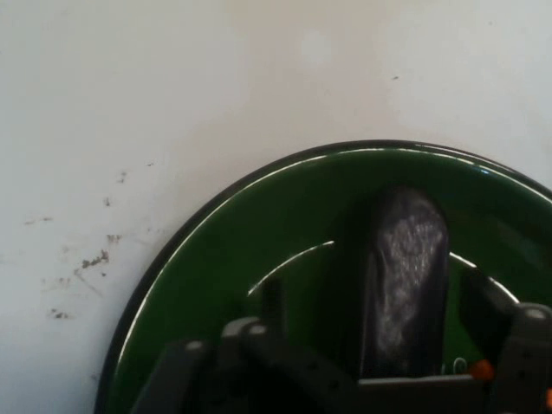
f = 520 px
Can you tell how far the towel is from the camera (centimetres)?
I can't tell, because I don't see any towel.
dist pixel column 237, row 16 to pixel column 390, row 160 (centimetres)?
around 11.9 cm
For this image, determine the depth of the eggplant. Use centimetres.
around 19.9 cm
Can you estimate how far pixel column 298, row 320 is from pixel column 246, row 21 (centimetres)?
around 15.8 cm
